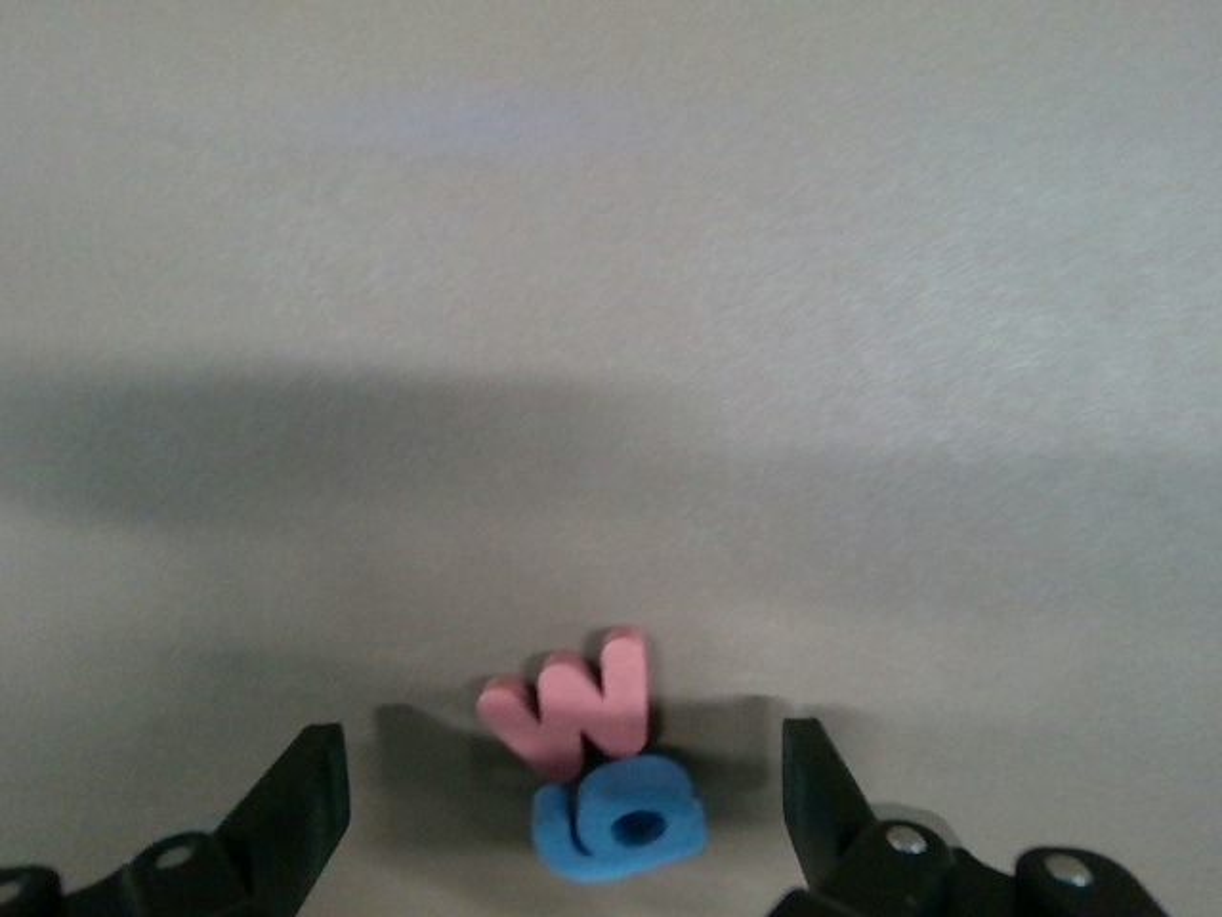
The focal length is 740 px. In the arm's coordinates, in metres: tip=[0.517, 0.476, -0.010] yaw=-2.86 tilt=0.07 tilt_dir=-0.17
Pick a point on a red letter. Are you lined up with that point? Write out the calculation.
Red letter: at (569, 707)
Spot straight below the gripper: (566, 730)
Gap right in the picture ≈ 0.002 m
Gap up in the picture ≈ 0.011 m
Picture right, in the arm's axes = (cos(yaw), sin(yaw)) = (cos(-2.86), sin(-2.86)) = (-0.961, -0.278)
Picture up, in the arm's axes = (-sin(yaw), cos(yaw)) = (0.278, -0.961)
Move = gap right * picture right + gap up * picture up = 0.002 * (-0.961, -0.278) + 0.011 * (0.278, -0.961) = (0.001, -0.011) m
Target = tip + move = (0.517, 0.476) + (0.001, -0.011) = (0.518, 0.465) m
Distance to move = sqrt(0.001^2 + (-0.011)^2) = 0.011 m
Lined up (within 0.02 m)? 0.011 < 0.02, so yes
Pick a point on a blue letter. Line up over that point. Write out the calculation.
Blue letter: at (615, 824)
Spot straight below the gripper: (566, 730)
Gap right in the picture ≈ 0.012 m
Gap up in the picture ≈ -0.014 m
Picture right, in the arm's axes = (cos(yaw), sin(yaw)) = (cos(-2.86), sin(-2.86)) = (-0.961, -0.278)
Picture up, in the arm's axes = (-sin(yaw), cos(yaw)) = (0.278, -0.961)
Move = gap right * picture right + gap up * picture up = 0.012 * (-0.961, -0.278) + (-0.014) * (0.278, -0.961) = (-0.015, 0.010) m
Target = tip + move = (0.517, 0.476) + (-0.015, 0.010) = (0.502, 0.486) m
Distance to move = sqrt((-0.015)^2 + 0.010^2) = 0.018 m
Lined up already (within 0.02 m)? 0.018 < 0.02, so yes
